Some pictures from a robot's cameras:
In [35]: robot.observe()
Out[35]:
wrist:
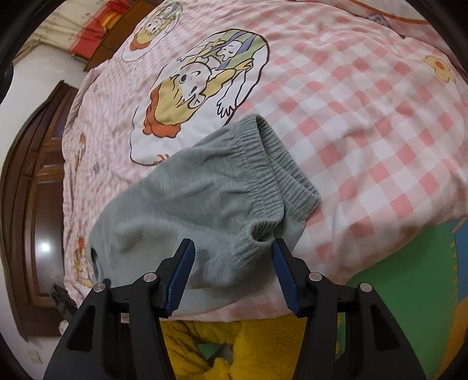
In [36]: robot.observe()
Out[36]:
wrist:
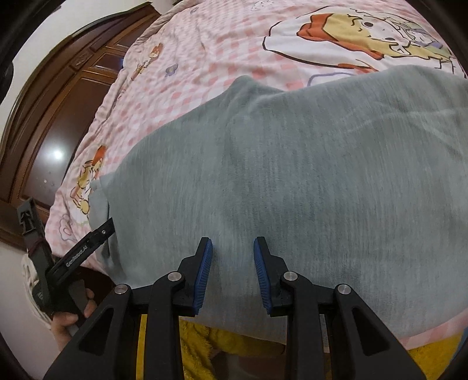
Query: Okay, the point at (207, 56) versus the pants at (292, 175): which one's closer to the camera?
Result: The pants at (292, 175).
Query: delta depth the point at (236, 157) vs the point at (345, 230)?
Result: Approx. 5.2 centimetres.
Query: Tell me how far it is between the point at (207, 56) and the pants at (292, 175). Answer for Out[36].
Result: Approx. 33.3 centimetres.
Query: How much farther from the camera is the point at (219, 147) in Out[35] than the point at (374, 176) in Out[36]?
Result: 7.4 centimetres.
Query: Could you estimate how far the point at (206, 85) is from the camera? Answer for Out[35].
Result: Approx. 23.1 centimetres.
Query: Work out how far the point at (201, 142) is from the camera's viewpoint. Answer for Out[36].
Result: Approx. 15.8 centimetres.
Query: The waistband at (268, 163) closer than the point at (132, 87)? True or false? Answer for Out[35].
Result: True.
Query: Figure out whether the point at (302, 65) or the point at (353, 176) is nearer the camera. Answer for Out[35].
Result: The point at (353, 176).
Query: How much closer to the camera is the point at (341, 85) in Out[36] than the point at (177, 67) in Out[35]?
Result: 19.3 centimetres.
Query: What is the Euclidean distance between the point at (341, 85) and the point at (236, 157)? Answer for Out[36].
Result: Approx. 9.7 centimetres.
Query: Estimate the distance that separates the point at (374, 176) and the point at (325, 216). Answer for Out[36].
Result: Approx. 3.8 centimetres.
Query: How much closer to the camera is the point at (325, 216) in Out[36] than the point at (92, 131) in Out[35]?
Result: 46.9 centimetres.
